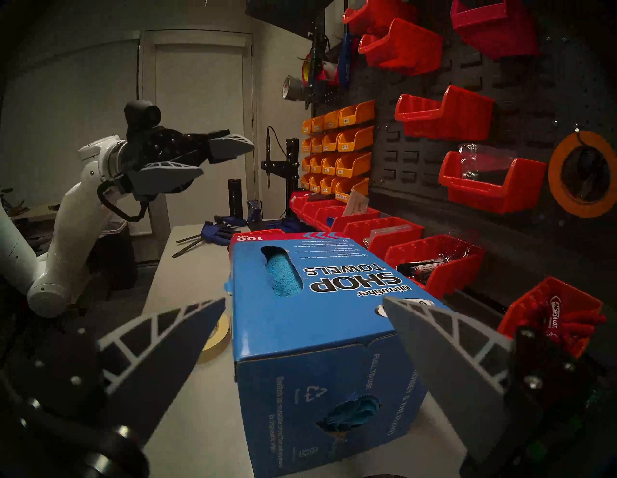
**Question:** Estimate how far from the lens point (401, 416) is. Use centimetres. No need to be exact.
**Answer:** 22 cm

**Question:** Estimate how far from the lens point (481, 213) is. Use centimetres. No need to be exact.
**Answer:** 41 cm

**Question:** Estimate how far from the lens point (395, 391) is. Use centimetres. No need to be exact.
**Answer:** 20 cm

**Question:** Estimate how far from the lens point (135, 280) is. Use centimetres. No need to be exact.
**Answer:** 218 cm

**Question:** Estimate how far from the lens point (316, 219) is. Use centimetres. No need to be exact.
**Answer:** 69 cm

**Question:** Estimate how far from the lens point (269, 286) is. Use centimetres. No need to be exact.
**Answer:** 21 cm

